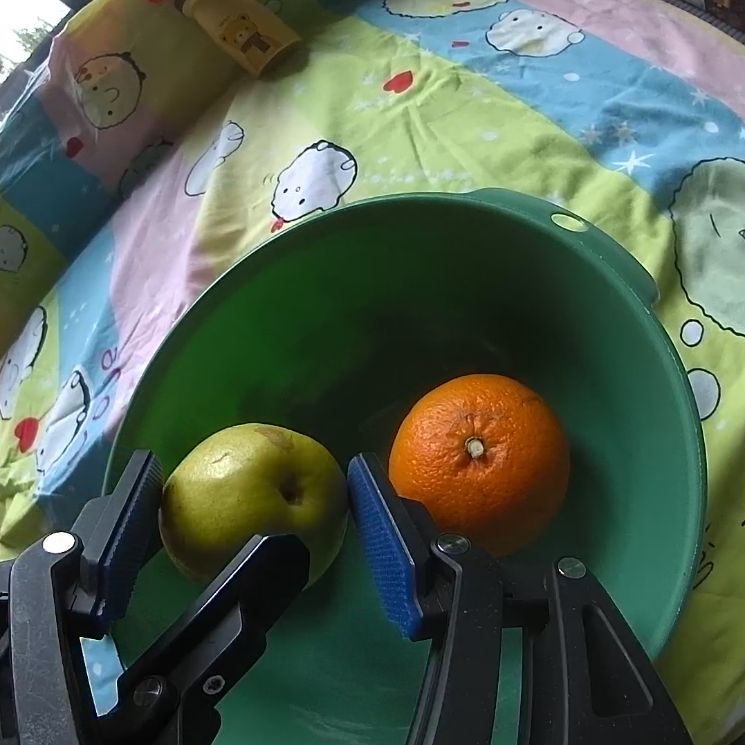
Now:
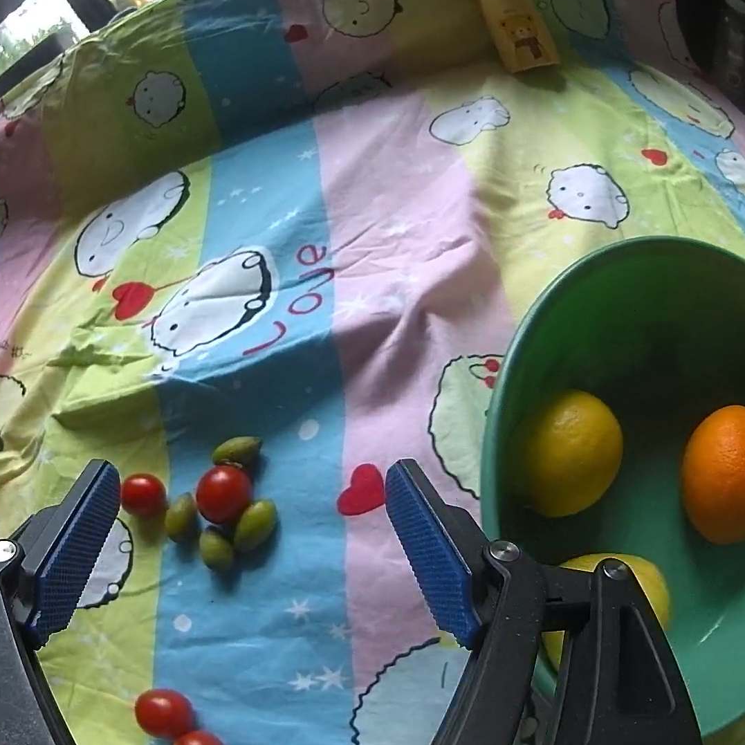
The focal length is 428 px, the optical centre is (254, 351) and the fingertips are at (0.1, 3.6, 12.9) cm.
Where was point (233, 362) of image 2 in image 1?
[64, 472]
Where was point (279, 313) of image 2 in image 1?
[88, 422]
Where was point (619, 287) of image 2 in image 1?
[271, 298]
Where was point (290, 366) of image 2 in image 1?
[92, 467]
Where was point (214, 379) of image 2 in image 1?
[59, 489]
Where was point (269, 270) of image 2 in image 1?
[86, 384]
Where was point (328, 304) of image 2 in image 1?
[111, 404]
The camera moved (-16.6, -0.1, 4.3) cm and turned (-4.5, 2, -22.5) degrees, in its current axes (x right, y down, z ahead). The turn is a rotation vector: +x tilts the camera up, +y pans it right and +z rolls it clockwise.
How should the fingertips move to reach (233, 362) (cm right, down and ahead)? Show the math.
Match in image 1: (64, 472)
Lens distortion: too large to triangulate
Depth ≈ 25.5 cm
Right of the camera = (x − centre x) × depth / focal length = (233 − 254) × 25.5 / 428 = -1.3 cm
Down from the camera = (y − centre y) × depth / focal length = (362 − 351) × 25.5 / 428 = 0.7 cm
From the fingertips = (right, down, depth) − fingertips = (-1.3, 0.7, 25.5) − (0.1, 3.6, 12.9) = (-1.4, -2.9, 12.6) cm
Between the fingers? no
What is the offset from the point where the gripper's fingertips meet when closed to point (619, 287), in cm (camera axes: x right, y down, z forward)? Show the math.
Match in image 1: (271, 298)
Lens distortion: too large to triangulate
Depth ≈ 14.3 cm
Right of the camera ≈ 17.0 cm
Down from the camera ≈ -3.0 cm
From the fingertips = (right, down, depth) − fingertips = (17.0, -3.0, 14.3) − (0.1, 3.6, 12.9) = (16.9, -6.6, 1.4) cm
Between the fingers? no
